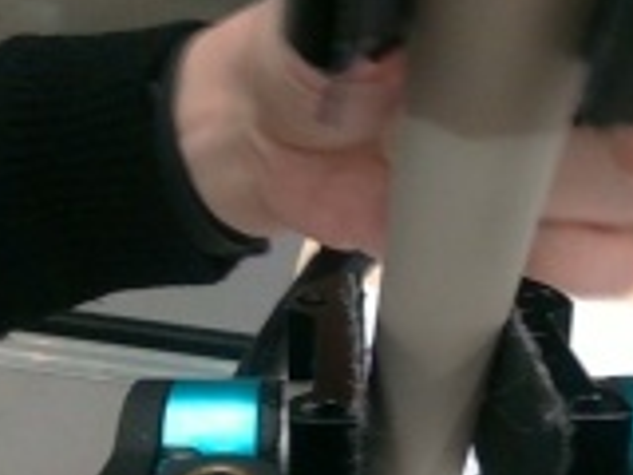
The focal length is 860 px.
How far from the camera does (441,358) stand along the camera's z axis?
3.56 inches

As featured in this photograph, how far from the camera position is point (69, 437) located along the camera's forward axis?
139.6cm

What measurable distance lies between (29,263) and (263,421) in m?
0.20

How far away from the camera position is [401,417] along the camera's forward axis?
0.09 meters

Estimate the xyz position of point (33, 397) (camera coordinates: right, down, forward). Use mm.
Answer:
(-493, 281, 1484)

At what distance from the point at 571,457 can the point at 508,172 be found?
0.03m

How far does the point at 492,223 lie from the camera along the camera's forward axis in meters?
0.08

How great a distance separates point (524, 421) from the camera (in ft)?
0.27

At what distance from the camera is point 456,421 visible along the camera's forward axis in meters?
0.10

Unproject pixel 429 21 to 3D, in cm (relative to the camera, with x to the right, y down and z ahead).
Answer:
(0.9, -1.8, 7.3)

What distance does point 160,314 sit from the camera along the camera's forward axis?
1619 millimetres

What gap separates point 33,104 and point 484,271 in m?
0.19

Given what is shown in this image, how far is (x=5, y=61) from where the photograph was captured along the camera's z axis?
0.849 ft

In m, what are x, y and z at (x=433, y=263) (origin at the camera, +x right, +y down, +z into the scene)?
(0.012, 0.003, 0.085)

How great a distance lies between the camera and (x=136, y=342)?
155.2 centimetres
